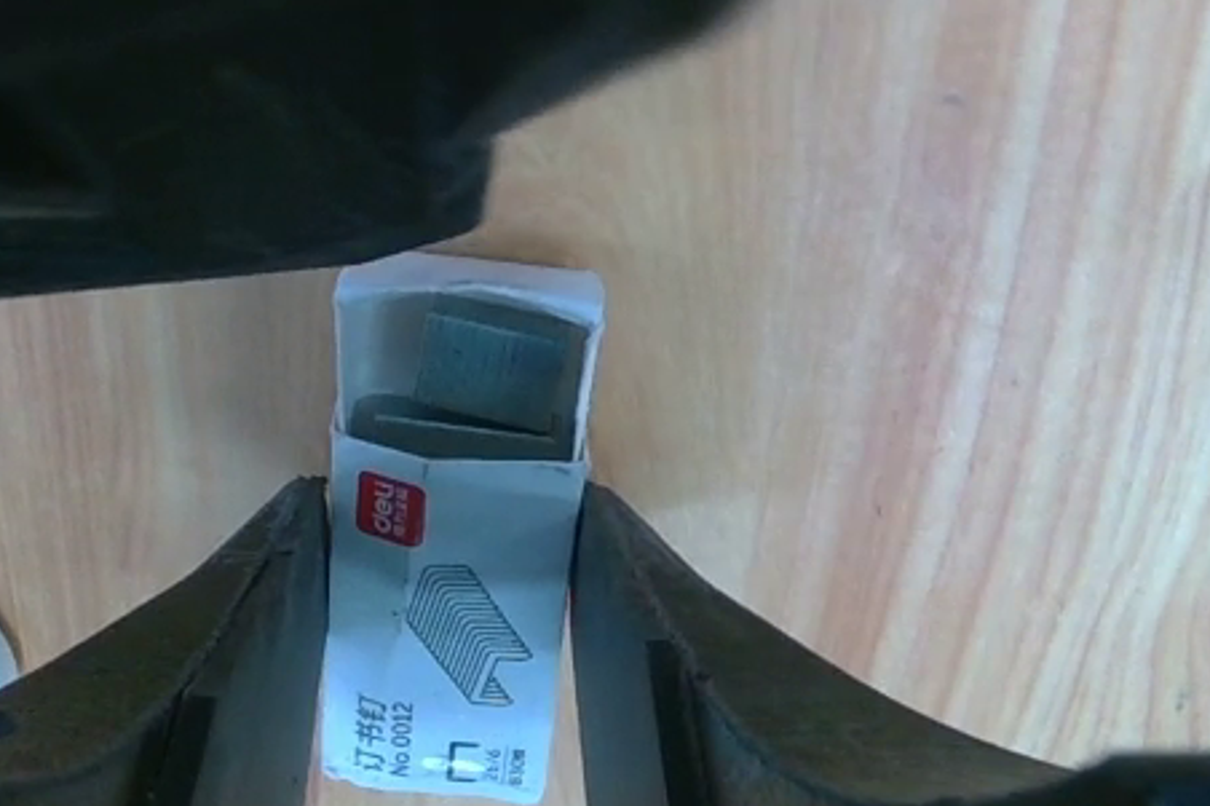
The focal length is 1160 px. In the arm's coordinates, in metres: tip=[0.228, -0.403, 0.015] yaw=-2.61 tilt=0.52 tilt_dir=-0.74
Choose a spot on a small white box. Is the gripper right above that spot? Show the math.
Small white box: pixel (456, 528)
Spot straight below the gripper: (446, 500)
Gap right in the image ≈ 0.004 m
Gap up in the image ≈ 0.006 m (as if seen from straight overhead; perspective puts the point's pixel below the landing spot)
Image right, in the arm's axes = (cos(yaw), sin(yaw)) = (cos(-2.61), sin(-2.61)) = (-0.862, -0.507)
Image up, in the arm's axes = (-sin(yaw), cos(yaw)) = (0.507, -0.862)
Move = gap right × image right + gap up × image up = 0.004 × (-0.862, -0.507) + 0.006 × (0.507, -0.862) = (0.000, -0.007) m
Target = tip + move = (0.228, -0.403) + (0.000, -0.007) = (0.228, -0.410) m
Distance to move = √(0.000² + (-0.007)²) = 0.007 m
Lined up (within 0.02 m)? 0.007 < 0.02, so yes
